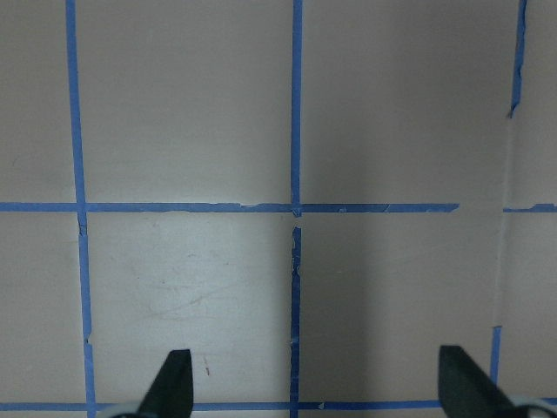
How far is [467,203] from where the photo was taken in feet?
1.52

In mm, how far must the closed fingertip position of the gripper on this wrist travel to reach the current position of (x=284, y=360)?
341

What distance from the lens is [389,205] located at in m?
0.46

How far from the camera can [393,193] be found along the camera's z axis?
459 mm

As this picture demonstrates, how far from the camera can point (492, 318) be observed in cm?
47.9

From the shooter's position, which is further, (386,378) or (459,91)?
(386,378)

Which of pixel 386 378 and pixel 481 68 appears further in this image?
pixel 386 378

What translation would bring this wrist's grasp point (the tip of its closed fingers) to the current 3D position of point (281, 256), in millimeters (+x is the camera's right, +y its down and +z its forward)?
(-12, -5, 304)

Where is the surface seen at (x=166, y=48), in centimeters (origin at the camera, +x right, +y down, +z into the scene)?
(-12.3, -17.5, 43.4)

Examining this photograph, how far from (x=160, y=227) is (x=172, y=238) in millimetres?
18

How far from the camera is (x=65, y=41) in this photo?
431 mm

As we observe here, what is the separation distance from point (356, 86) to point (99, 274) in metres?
0.36

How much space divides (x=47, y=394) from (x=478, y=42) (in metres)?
0.64

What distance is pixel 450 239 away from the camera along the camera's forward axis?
467 mm

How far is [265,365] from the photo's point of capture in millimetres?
479

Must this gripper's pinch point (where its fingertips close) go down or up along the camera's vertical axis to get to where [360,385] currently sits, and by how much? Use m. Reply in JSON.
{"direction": "down", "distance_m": 0.153}

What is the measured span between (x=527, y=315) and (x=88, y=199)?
52.9 centimetres

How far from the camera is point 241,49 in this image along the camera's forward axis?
0.44 metres

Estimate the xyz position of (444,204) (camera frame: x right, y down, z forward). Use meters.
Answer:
(0.187, -0.007, 0.462)

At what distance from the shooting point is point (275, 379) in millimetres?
482

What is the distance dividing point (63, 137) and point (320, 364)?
39.1 centimetres

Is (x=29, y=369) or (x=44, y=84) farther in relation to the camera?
(x=29, y=369)

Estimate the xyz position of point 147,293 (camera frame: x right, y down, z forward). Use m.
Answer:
(-0.154, 0.095, 0.465)

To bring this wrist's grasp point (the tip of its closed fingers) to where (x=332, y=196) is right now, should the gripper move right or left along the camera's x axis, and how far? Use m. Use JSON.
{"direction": "right", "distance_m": 0.045}

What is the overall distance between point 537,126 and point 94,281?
0.53 meters
